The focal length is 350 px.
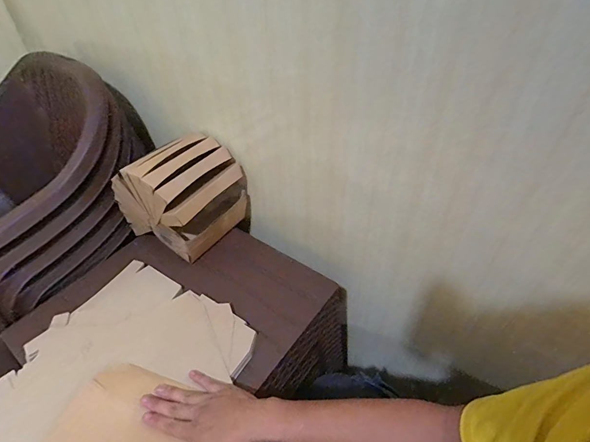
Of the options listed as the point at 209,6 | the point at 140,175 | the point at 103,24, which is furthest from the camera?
the point at 103,24

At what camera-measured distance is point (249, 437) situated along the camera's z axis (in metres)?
0.432

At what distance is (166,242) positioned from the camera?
733 mm

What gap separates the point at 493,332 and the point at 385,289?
198 mm

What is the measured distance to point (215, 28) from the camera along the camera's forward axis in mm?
566

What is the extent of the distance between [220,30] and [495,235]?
522mm

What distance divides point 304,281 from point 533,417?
41.8 centimetres

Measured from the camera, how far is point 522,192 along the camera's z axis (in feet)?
1.415

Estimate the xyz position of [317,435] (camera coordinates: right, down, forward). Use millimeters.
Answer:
(27, 260, 420)

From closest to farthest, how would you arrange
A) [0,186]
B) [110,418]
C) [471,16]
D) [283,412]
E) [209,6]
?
[471,16] → [283,412] → [110,418] → [209,6] → [0,186]

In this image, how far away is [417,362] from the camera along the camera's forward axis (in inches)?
30.92

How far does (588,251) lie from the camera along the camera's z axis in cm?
42.6

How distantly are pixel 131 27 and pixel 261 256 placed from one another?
528 mm

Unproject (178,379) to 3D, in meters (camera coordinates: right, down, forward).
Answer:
(-0.180, 0.245, 0.537)

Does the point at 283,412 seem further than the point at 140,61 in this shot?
No

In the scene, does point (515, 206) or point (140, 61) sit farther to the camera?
point (140, 61)

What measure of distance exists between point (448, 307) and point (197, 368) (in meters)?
0.445

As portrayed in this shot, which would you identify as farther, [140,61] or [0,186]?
[0,186]

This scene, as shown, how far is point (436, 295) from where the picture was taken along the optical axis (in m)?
0.626

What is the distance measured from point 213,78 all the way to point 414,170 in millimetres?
397

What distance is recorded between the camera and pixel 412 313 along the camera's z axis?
2.286ft

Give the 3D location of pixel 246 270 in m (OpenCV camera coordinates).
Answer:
(-0.097, 0.099, 0.693)

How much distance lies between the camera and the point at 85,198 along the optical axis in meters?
0.735
